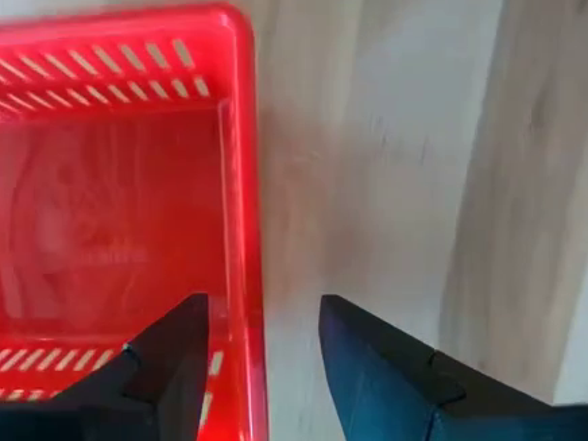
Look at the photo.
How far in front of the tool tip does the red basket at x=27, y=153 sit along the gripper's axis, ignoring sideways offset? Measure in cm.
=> about 6.9 cm
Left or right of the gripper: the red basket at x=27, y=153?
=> left
